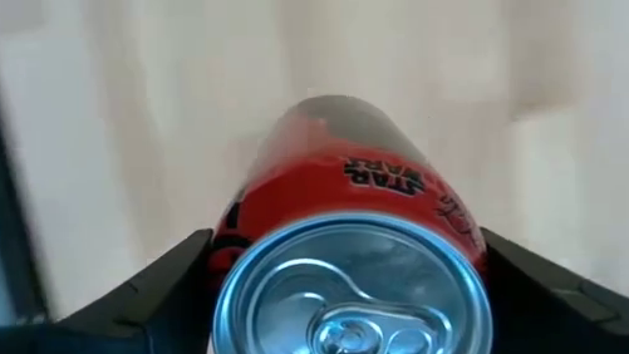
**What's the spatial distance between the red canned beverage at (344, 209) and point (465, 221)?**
2.8 cm

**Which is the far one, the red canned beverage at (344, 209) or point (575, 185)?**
point (575, 185)

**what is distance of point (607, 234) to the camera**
26.8 cm

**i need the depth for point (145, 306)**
6.4 cm

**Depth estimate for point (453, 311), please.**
7.7 cm

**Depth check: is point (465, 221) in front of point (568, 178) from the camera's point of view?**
yes

